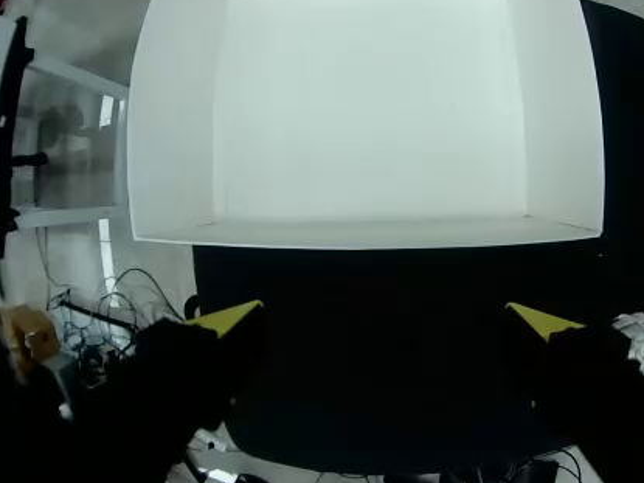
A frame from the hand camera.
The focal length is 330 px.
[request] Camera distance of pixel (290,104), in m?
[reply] 0.343 m
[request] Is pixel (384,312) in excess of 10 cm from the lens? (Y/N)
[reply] Y
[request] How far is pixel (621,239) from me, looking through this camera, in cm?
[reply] 29.2 cm
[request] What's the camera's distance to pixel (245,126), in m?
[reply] 0.356 m
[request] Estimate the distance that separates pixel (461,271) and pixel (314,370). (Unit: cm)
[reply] 21.7 cm
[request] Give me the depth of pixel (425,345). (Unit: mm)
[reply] 361 mm
